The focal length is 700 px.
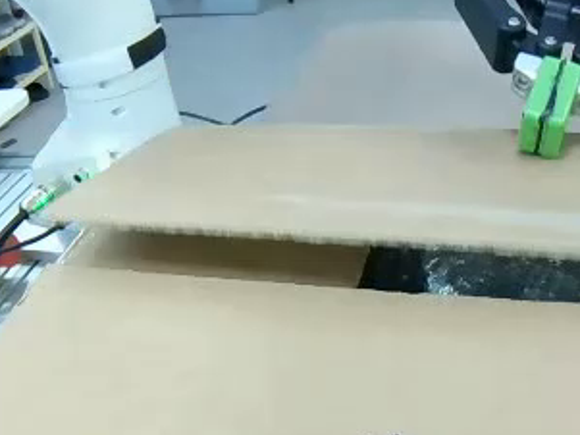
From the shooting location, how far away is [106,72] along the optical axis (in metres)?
0.67

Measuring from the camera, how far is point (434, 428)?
0.17 metres

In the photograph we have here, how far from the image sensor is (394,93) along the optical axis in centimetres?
60.4

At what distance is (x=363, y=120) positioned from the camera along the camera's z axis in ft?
1.89
